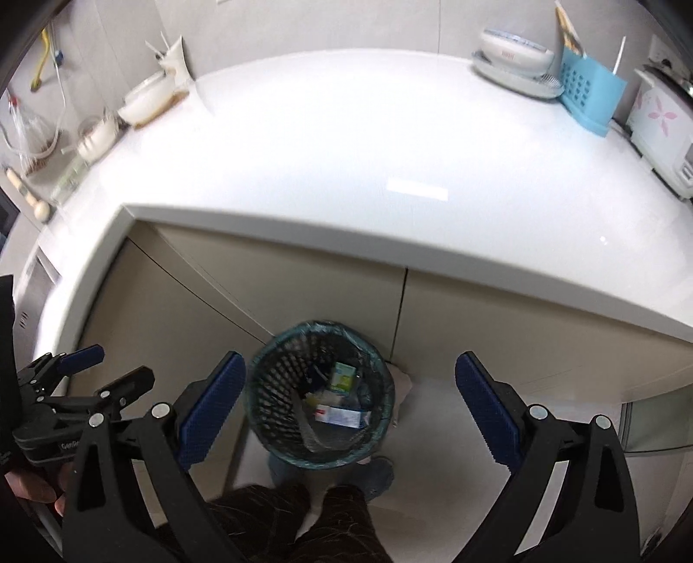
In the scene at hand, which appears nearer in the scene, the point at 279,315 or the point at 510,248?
the point at 510,248

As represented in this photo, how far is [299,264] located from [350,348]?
9.63 inches

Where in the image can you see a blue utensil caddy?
(591, 93)

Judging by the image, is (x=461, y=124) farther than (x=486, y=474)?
No

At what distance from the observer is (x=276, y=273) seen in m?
0.380

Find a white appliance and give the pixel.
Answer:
(661,126)

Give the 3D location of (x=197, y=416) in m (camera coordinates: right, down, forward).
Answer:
(-0.048, 0.042, 0.065)

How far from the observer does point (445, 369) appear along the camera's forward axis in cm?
62.6

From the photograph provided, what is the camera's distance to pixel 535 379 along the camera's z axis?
0.479 m

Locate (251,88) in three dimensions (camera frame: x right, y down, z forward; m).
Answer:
(-0.196, -0.375, 0.389)

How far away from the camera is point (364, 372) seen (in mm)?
585

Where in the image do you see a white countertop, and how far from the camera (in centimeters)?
[347,173], 23.0 centimeters

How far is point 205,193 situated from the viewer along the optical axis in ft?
0.804

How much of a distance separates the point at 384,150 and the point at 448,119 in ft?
0.362

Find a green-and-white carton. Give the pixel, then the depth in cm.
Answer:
(343, 377), 62.5 cm

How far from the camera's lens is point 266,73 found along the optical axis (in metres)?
0.429

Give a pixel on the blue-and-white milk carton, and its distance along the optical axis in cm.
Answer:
(339, 417), 57.2 cm

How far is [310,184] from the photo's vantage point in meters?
0.228

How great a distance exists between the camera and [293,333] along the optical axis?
50.8 cm

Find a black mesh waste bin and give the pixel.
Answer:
(269, 381)

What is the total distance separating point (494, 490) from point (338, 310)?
89.8cm

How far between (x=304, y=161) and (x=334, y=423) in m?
0.557

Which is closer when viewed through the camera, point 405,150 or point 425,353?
point 405,150
